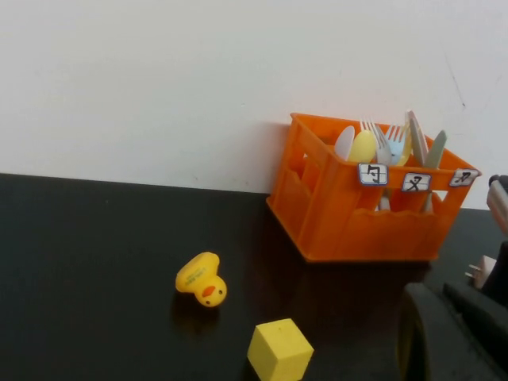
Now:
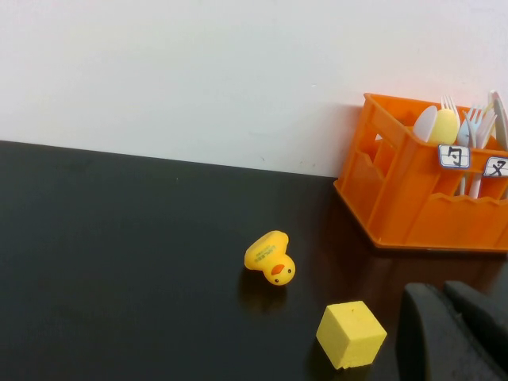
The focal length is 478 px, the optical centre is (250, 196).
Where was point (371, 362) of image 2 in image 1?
[300, 378]
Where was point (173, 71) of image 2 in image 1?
[99, 92]
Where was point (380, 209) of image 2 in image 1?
[309, 226]
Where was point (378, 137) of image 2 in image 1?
[305, 156]
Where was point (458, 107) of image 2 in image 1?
[379, 125]
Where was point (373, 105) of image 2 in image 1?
[299, 125]
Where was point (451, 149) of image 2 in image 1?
[370, 167]
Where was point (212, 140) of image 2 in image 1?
[143, 161]
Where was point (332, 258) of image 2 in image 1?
[265, 275]
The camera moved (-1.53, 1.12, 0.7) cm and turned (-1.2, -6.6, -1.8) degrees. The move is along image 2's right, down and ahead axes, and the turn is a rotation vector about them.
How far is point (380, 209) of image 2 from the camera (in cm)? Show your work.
Same point in image 1: (309, 226)
Lens distortion: small
With the camera's turn undone = (309, 226) rotated by (1.2, 6.6, 1.8) degrees = (365, 219)
Disparity in x = 365 − 380 = -15 px
Pixels from centre = 365 − 250 = 115 px
Depth = (focal length × move right − pixels from centre × move ahead) / disparity = (478 × (-1.53) − 115 × 0.7) / (-15) = (-731.34 − 80.5) / (-15) = -811.84 / (-15) = 54.1 cm
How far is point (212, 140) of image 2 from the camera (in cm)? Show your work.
Same point in image 1: (143, 161)
Lens distortion: small
With the camera's turn undone = (143, 161) rotated by (1.2, 6.6, 1.8) degrees = (201, 149)
Disparity in x = 201 − 212 = -11 px
Pixels from centre = 201 − 250 = -49 px
Depth = (focal length × move right − pixels from centre × move ahead) / disparity = (478 × (-1.53) − (-49) × 0.7) / (-11) = (-731.34 − (-34.3)) / (-11) = -697.04 / (-11) = 63.4 cm
